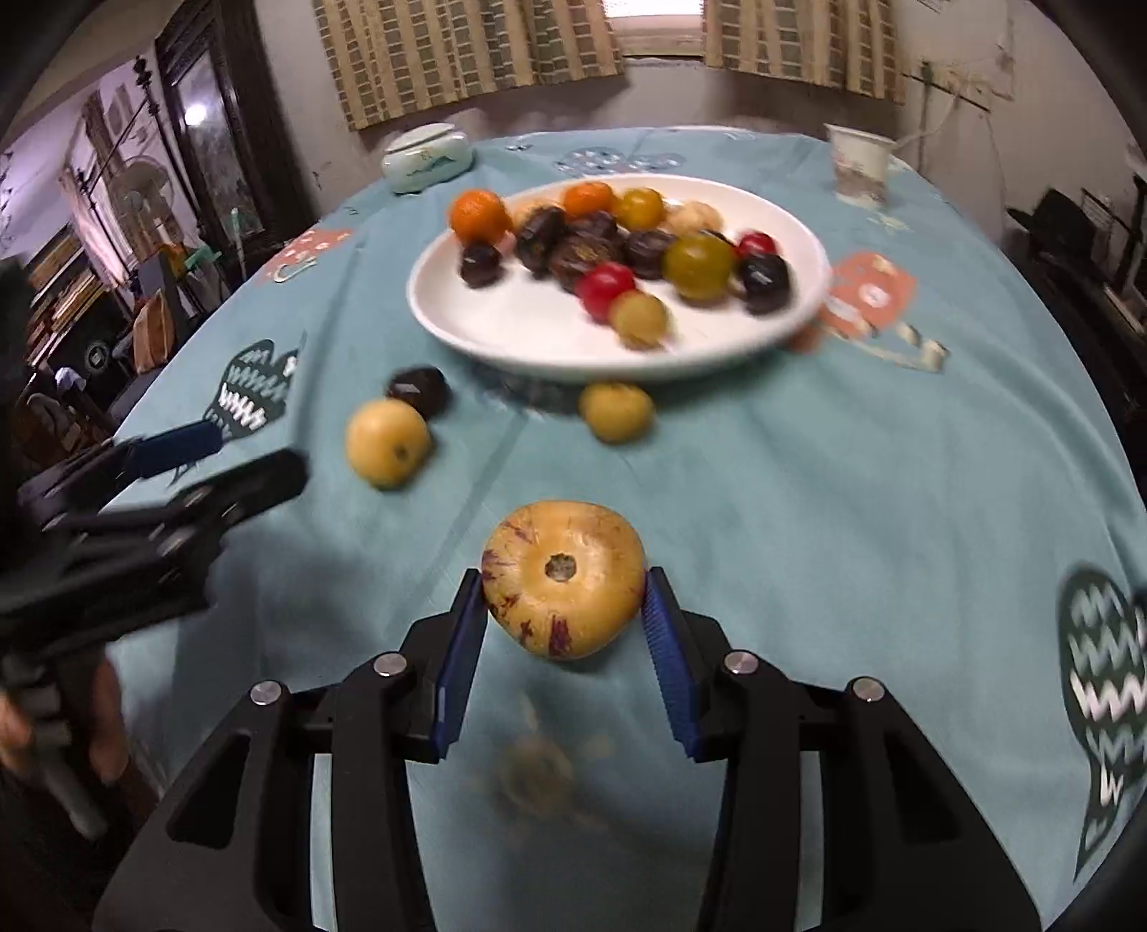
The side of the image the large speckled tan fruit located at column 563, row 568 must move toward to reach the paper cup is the right.
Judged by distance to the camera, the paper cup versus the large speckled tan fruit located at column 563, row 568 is farther.
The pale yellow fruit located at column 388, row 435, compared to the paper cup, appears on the left side in the image.
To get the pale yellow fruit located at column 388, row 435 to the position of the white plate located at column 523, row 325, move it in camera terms 5.1 centimeters right, 6.7 centimeters up and 6.3 centimeters forward.
